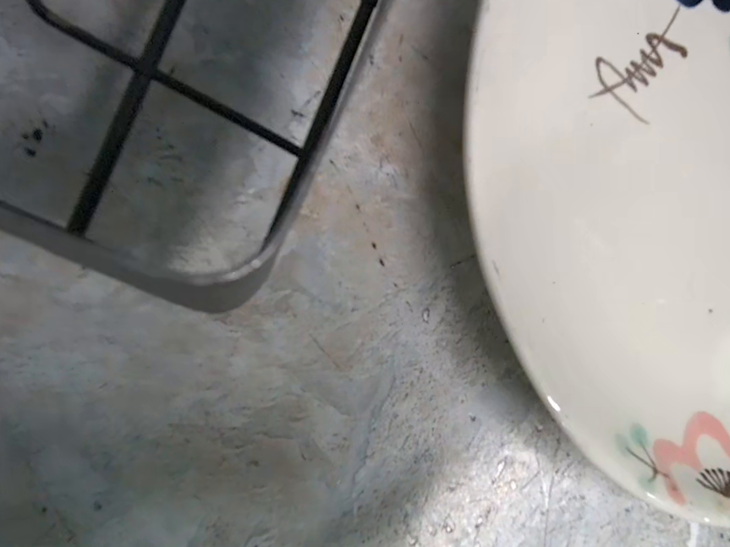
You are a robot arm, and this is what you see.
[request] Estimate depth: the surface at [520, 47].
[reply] 152 mm.
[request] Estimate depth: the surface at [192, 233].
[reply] 141 mm.
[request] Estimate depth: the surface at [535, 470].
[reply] 154 mm.
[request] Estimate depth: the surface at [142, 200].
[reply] 140 mm.
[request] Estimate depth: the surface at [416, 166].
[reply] 155 mm.
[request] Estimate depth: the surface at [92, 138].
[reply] 138 mm.
